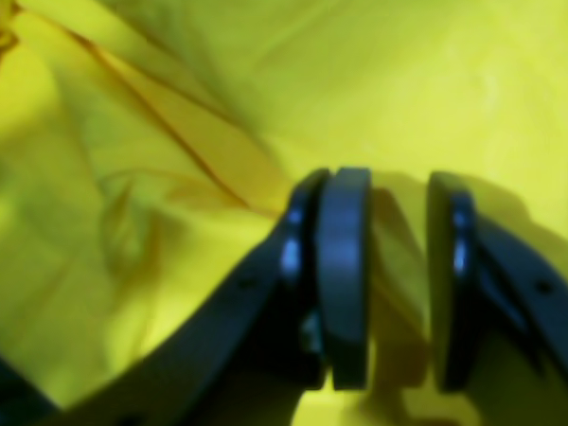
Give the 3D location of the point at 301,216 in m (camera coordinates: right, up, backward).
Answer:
(0.004, -0.001, -0.096)

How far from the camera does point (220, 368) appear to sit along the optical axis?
0.223ft

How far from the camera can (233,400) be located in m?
0.070

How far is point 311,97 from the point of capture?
134 millimetres

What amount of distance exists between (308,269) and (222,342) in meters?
0.023

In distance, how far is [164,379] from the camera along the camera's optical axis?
68mm

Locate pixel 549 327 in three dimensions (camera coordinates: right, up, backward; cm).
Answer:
(3.6, -1.6, -6.5)

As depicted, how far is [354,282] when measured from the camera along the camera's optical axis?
8.7 cm

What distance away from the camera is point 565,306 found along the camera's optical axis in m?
0.070

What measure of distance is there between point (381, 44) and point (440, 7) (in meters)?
0.017

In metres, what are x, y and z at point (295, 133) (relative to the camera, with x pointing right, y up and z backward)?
(0.004, 0.020, -0.135)

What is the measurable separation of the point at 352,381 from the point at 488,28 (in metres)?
0.089

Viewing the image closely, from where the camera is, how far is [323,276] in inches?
3.49

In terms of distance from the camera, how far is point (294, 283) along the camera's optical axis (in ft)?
0.287

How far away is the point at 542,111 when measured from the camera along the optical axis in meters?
0.114

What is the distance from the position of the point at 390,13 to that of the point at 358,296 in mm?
78
